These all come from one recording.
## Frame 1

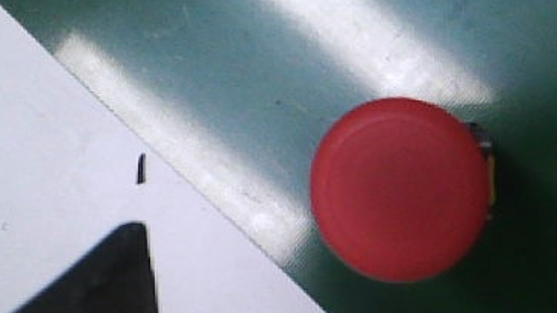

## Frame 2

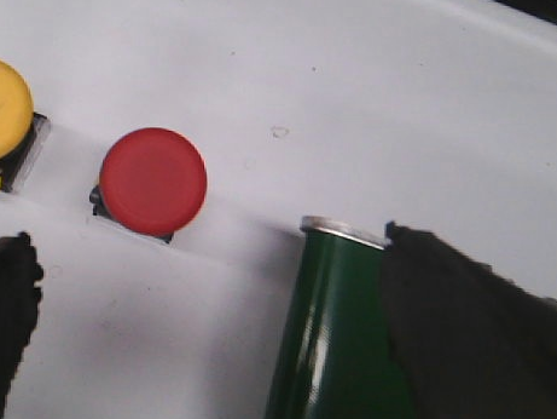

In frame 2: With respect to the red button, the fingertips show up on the right side of the frame.
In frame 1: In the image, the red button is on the right.
